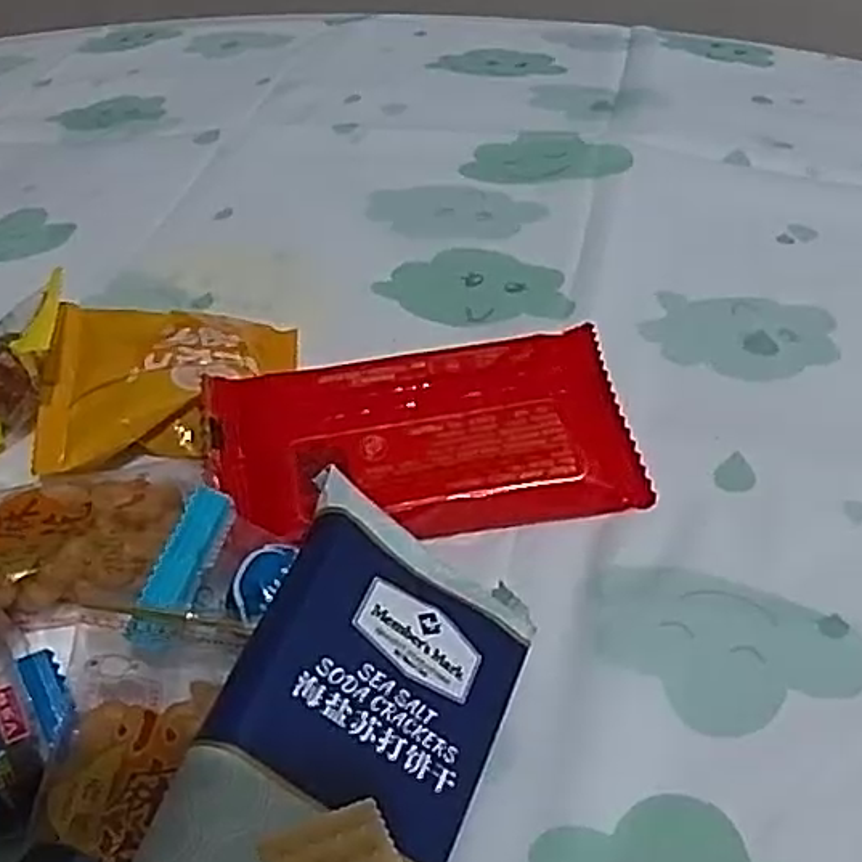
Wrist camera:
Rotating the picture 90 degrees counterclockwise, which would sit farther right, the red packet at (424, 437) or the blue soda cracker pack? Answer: the blue soda cracker pack
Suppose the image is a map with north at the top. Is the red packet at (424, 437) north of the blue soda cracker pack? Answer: yes
